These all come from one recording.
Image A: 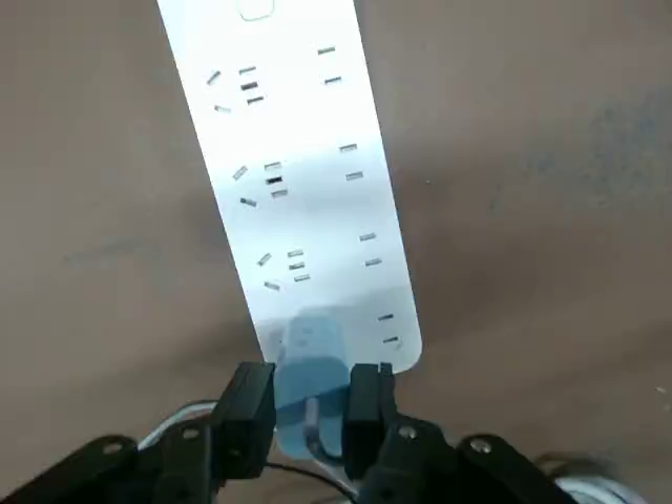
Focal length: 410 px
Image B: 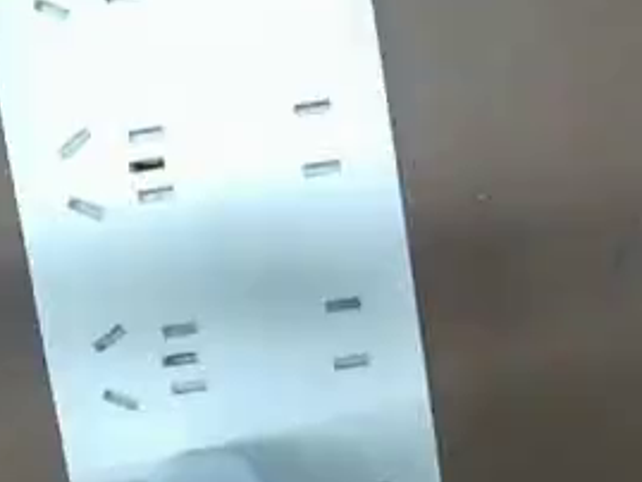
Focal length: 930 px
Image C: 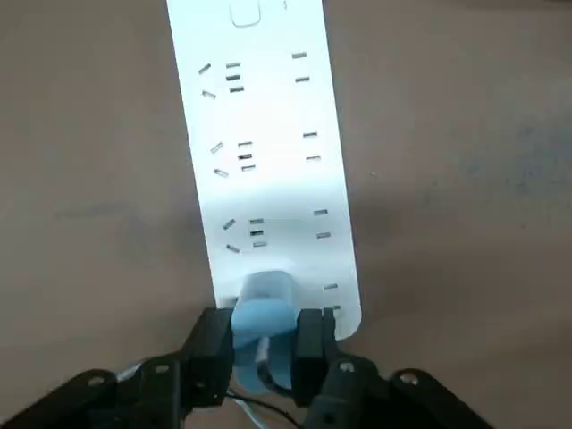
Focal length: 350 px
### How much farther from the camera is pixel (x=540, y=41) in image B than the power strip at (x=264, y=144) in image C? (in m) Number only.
0.034

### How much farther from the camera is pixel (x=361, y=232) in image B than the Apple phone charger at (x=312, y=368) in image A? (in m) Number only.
0.057

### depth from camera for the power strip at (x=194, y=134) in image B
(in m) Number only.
0.194

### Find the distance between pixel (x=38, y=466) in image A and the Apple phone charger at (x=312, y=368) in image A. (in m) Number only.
0.224

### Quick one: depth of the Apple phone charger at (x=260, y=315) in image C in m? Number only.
0.139

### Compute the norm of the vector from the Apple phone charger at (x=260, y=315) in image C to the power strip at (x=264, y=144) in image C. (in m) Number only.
0.091

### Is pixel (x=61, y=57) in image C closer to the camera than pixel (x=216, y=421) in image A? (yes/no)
no

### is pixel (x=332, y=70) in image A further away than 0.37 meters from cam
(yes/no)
no

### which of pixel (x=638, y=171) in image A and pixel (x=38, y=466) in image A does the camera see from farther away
pixel (x=38, y=466) in image A

